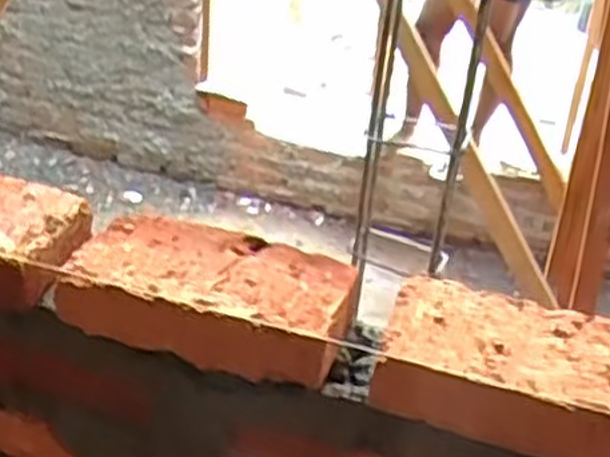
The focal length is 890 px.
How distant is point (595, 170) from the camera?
2.736 metres

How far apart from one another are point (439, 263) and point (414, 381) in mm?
815

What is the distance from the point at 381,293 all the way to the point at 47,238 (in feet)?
7.121

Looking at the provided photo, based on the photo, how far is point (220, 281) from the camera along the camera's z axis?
2.031ft

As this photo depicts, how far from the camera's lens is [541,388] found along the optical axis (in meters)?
0.552

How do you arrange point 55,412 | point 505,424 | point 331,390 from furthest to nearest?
point 55,412 → point 331,390 → point 505,424

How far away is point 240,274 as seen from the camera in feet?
2.040

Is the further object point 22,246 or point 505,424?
point 22,246

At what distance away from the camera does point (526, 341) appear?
596mm

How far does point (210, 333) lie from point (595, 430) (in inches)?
9.84

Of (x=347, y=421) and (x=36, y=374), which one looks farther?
(x=36, y=374)

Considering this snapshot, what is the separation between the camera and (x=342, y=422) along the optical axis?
0.610 metres

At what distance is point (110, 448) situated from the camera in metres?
0.689

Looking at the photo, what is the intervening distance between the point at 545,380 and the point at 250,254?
219 mm

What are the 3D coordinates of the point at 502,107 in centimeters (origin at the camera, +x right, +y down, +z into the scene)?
(58.4, -35.7, 261.6)

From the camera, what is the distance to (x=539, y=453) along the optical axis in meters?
0.569

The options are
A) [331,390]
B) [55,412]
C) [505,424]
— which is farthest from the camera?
[55,412]

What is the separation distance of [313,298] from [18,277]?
20.5 cm

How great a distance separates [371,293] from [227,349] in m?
2.217

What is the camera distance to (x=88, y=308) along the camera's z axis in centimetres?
61.7

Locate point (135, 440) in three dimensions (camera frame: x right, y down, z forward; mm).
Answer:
(-127, 158, 676)

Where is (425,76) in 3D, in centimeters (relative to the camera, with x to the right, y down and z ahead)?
(26.0, -32.8, 191.5)
